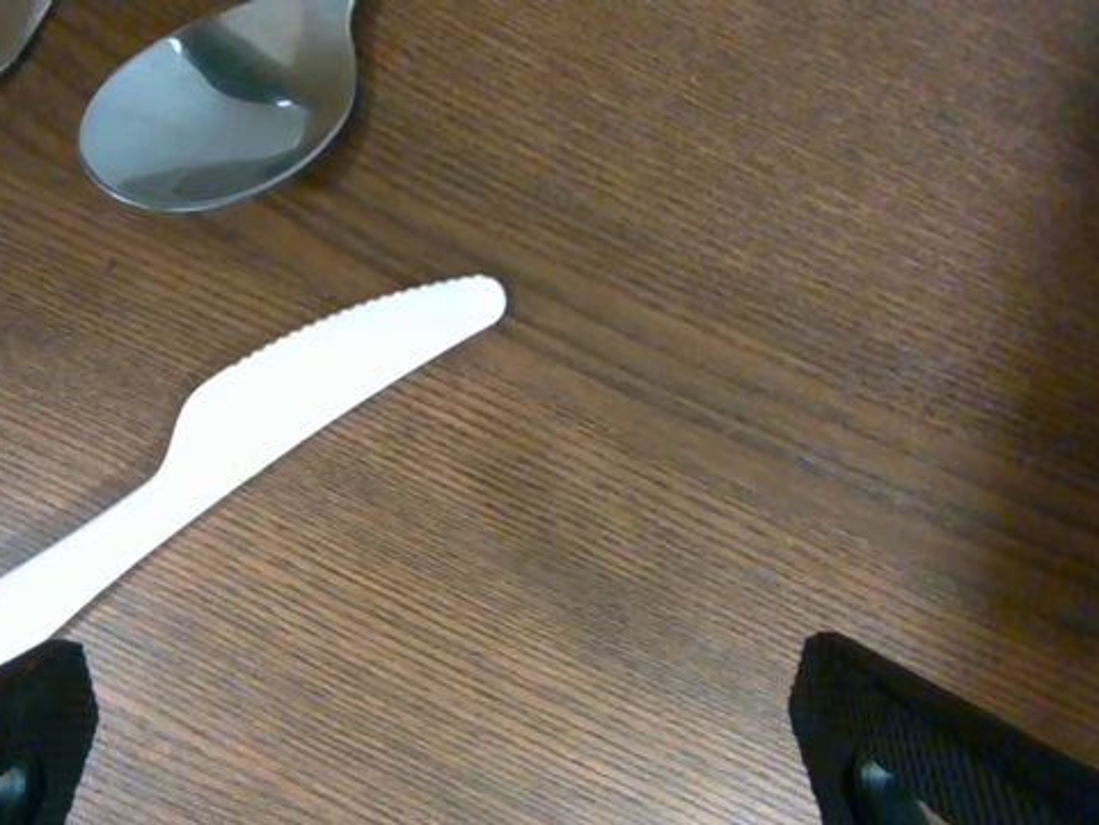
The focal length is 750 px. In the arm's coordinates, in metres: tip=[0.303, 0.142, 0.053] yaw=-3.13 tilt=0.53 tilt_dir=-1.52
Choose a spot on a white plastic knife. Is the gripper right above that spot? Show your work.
White plastic knife: pixel (296, 386)
Going straight down, the gripper lands at: (453, 593)
Gap right in the picture: about -0.033 m
Gap up in the picture: about 0.044 m
Picture right, in the arm's axes = (cos(yaw), sin(yaw)) = (cos(-3.13), sin(-3.13)) = (-1.000, -0.012)
Picture up, in the arm's axes = (-sin(yaw), cos(yaw)) = (0.012, -1.000)
Move = gap right * picture right + gap up * picture up = -0.033 * (-1.000, -0.012) + 0.044 * (0.012, -1.000) = (0.034, -0.044) m
Goal = tip + move = (0.303, 0.142) + (0.034, -0.044) = (0.337, 0.098) m
Distance to move = sqrt(0.034^2 + (-0.044)^2) = 0.056 m
Lined up (within 0.02 m)? 0.056 >= 0.02, so no
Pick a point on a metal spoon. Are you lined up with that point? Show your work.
Metal spoon: pixel (220, 111)
Going straight down, the gripper lands at: (453, 593)
Gap right in the picture: about -0.047 m
Gap up in the picture: about 0.099 m
Picture right, in the arm's axes = (cos(yaw), sin(yaw)) = (cos(-3.13), sin(-3.13)) = (-1.000, -0.012)
Picture up, in the arm's axes = (-sin(yaw), cos(yaw)) = (0.012, -1.000)
Move = gap right * picture right + gap up * picture up = -0.047 * (-1.000, -0.012) + 0.099 * (0.012, -1.000) = (0.048, -0.098) m
Goal = tip + move = (0.303, 0.142) + (0.048, -0.098) = (0.351, 0.044) m
Distance to move = sqrt(0.048^2 + (-0.098)^2) = 0.109 m
Lined up (within 0.02 m)? 0.109 >= 0.02, so no
